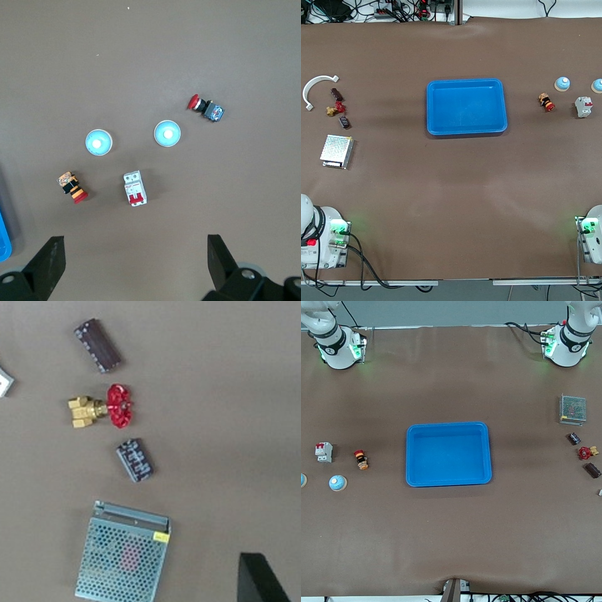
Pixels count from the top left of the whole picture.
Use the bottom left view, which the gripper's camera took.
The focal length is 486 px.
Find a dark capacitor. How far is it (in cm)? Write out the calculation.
Position in the image: (136, 459)
Edges: (126, 440), (144, 479)
Span in the image = √((144 - 126)² + (479 - 440)²) = 43 px
Real span ≈ 5.1 cm
Distance = focal length × real span / span in the image = 486 × 5.1 / 43 = 57.6 cm
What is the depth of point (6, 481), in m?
0.628
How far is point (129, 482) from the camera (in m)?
0.618
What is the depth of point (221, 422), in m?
0.597
